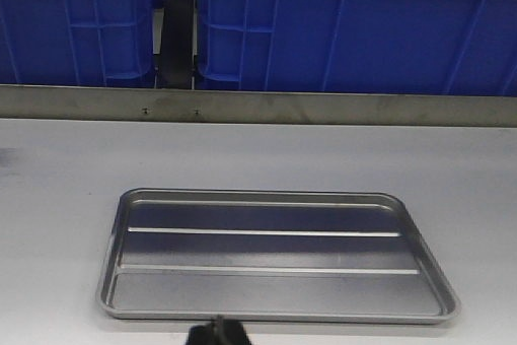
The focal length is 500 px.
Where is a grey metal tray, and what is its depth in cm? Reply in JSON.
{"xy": [196, 255], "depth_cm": 37.1}
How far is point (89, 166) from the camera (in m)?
0.479
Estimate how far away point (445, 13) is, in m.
0.500
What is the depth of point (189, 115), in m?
0.564
